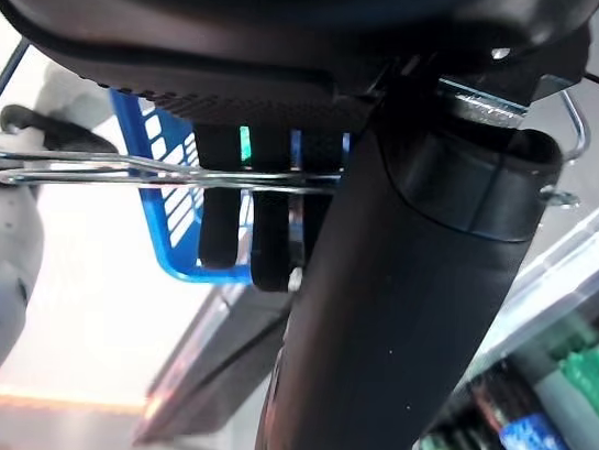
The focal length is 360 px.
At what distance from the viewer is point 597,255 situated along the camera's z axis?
36.8 cm

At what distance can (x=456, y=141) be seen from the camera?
0.190ft

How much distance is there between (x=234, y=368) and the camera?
3.670ft

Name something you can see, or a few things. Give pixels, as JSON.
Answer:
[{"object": "wire handle", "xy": [166, 171]}]

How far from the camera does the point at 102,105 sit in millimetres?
685

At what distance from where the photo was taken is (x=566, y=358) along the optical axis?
0.56m
